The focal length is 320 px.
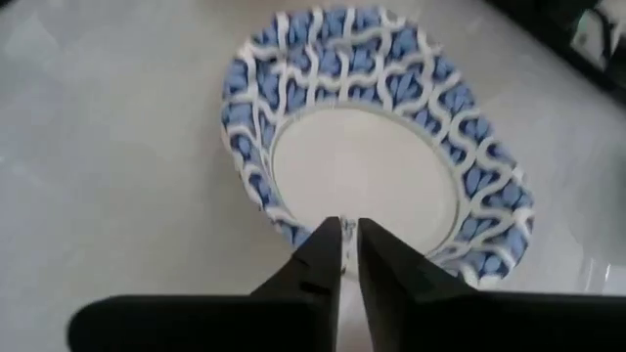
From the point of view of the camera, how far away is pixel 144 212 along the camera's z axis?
21.2 cm

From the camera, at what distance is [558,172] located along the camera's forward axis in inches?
12.43

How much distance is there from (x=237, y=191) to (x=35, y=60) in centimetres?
16.5

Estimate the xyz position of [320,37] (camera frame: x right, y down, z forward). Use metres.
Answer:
(0.004, -0.100, 0.226)

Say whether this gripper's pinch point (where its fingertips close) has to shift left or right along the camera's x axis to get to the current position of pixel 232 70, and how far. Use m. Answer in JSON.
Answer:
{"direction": "left", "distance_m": 0.059}

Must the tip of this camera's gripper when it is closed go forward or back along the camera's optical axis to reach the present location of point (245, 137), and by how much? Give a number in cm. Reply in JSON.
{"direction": "forward", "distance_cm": 7.2}

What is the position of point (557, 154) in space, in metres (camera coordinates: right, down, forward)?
(0.246, -0.023, 0.321)

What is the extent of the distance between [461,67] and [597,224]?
0.204 meters

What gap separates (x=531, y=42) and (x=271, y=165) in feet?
1.110

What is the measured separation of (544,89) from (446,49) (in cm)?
12.2

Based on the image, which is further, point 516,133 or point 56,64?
point 516,133

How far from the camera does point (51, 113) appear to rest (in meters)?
0.212

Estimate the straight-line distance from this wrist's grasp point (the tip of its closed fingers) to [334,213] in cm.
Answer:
11.6

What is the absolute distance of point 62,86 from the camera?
0.219 meters

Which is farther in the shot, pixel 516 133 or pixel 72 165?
pixel 516 133

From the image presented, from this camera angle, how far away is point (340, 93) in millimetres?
258

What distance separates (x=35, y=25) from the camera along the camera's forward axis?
0.736 ft

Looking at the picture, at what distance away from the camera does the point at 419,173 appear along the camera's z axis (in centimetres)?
25.5

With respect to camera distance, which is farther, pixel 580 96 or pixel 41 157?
pixel 580 96

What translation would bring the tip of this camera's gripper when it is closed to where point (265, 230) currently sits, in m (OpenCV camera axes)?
(-0.046, 0.019, 0.120)

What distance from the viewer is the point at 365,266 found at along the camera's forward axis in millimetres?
92

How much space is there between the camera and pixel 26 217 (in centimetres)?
19.4

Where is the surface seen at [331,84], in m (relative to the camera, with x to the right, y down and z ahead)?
(0.013, -0.073, 0.250)

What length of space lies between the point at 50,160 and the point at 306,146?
6.68 inches

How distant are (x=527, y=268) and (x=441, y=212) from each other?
0.380 ft
